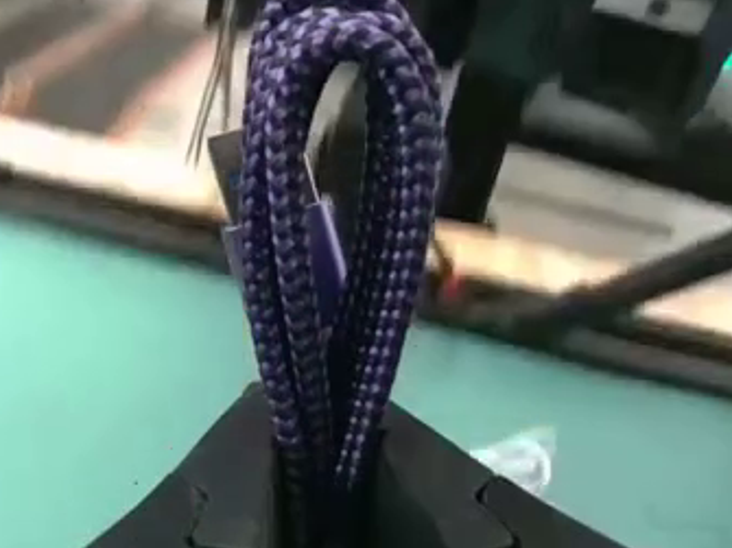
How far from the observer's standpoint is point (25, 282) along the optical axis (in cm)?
50.7

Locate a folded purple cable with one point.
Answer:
(335, 197)

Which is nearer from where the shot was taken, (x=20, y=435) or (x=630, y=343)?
(x=20, y=435)

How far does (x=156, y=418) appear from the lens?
0.43m

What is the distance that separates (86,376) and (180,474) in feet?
1.35

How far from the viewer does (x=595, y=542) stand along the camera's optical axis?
6.5cm

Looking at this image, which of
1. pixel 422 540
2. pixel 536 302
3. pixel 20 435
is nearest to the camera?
pixel 422 540

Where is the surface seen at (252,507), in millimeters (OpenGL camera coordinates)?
(-11, -22, -65)

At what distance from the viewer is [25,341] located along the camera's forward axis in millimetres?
459

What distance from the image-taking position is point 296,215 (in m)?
0.07

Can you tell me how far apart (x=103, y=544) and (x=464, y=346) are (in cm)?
49.8

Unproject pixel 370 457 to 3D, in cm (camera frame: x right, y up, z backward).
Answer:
(0.0, -2.2, -8.6)

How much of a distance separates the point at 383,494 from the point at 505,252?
58.0cm

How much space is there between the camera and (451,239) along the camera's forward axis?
25.82 inches

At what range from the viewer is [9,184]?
611 mm

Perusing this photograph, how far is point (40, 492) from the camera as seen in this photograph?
0.36m

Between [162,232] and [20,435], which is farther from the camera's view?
[162,232]
